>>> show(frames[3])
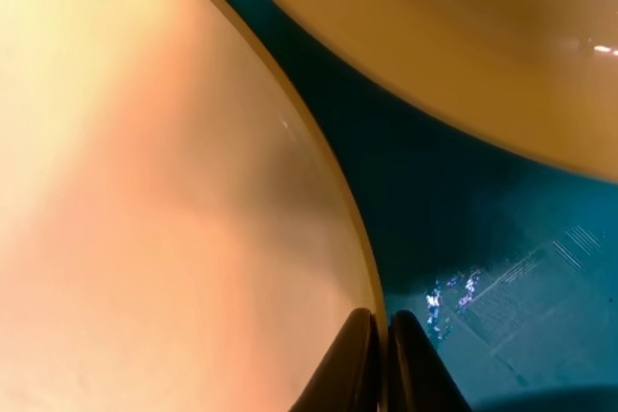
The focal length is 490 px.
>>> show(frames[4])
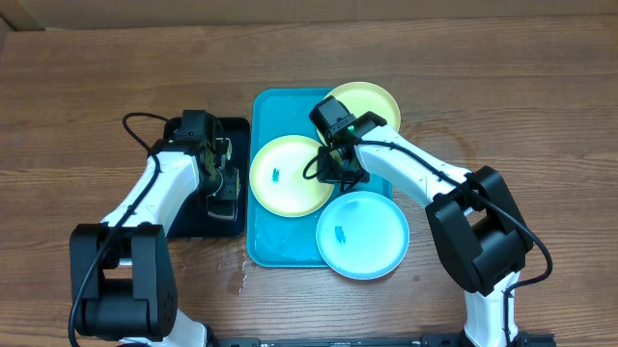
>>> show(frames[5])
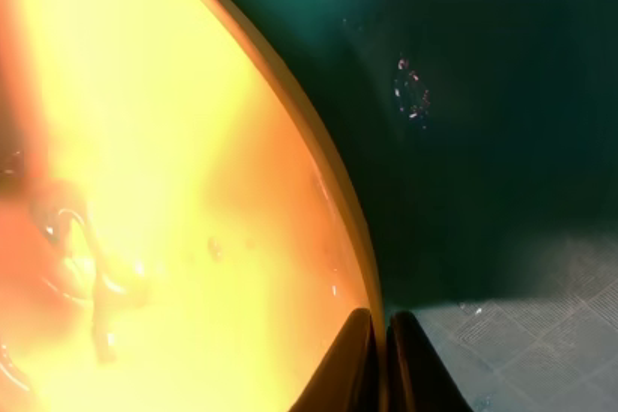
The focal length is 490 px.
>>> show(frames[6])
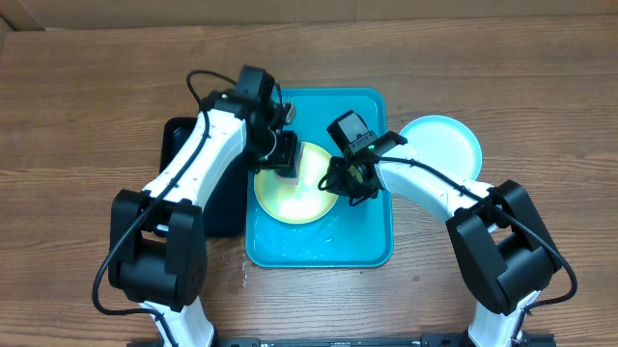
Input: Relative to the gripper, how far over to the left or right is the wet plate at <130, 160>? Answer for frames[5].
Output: left: 5.8 cm
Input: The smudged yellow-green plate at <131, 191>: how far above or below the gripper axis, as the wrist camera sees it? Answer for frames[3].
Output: up: 2.0 cm
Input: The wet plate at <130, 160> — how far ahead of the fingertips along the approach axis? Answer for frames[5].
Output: about 3.0 cm
